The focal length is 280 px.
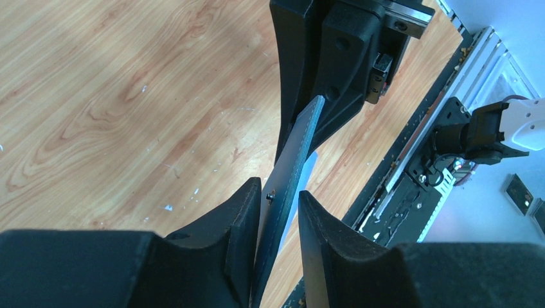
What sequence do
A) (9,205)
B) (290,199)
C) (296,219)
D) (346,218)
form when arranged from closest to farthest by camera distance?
1. (290,199)
2. (9,205)
3. (296,219)
4. (346,218)

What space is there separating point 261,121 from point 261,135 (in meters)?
0.021

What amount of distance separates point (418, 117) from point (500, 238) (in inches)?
13.47

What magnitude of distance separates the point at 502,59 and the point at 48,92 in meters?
0.854

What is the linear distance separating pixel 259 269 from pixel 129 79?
333mm

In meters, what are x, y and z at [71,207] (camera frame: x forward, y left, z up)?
(0.330, 0.248, -0.061)

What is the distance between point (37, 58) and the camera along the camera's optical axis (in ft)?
1.061

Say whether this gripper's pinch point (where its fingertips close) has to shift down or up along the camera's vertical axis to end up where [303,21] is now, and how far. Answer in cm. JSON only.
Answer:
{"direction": "up", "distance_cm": 8.2}

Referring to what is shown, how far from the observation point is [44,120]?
32.4cm

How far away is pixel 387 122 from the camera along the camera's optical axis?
505mm

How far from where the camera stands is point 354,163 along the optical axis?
1.561 ft

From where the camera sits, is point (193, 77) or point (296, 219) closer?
point (193, 77)

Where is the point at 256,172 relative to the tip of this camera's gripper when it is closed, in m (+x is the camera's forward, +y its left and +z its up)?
(0.265, 0.031, -0.005)

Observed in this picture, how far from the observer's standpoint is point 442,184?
0.545 meters

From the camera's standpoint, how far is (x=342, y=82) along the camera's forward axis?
0.147m

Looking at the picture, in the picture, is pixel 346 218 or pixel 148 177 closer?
pixel 148 177

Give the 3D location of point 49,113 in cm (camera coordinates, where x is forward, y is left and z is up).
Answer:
(32.6, 27.1, 5.2)

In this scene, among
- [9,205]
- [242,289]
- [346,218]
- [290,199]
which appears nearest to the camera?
[242,289]

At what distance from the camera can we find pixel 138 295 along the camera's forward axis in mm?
33

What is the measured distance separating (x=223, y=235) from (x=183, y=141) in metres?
0.324

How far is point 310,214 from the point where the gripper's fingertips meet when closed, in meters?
0.047

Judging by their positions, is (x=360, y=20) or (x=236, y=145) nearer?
(x=360, y=20)

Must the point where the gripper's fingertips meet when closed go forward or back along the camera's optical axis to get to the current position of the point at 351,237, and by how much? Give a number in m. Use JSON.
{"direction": "back", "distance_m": 0.069}

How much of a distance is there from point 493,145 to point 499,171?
269 mm

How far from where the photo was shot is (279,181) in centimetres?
15.0

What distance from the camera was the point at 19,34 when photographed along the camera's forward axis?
31.8cm

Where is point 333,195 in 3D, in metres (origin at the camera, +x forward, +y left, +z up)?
(0.460, -0.093, -0.064)
